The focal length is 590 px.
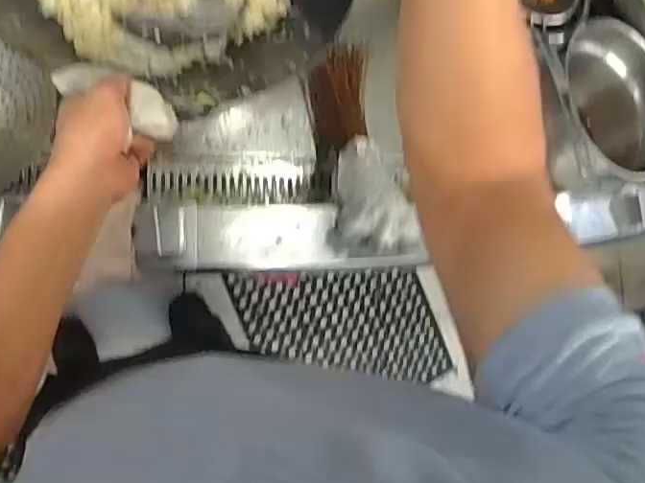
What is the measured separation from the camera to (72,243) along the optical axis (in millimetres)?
386

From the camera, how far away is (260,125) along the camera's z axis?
812 mm

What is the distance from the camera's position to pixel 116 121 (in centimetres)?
40.1

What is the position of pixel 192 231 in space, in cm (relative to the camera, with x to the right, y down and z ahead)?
(-15.3, -1.2, 69.2)

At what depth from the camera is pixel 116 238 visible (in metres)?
0.65

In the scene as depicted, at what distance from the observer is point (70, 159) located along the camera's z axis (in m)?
0.37

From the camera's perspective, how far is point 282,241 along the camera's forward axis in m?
0.73

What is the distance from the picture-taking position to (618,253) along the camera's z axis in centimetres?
197.3

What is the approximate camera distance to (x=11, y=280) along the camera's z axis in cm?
34.8

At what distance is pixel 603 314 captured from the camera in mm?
258
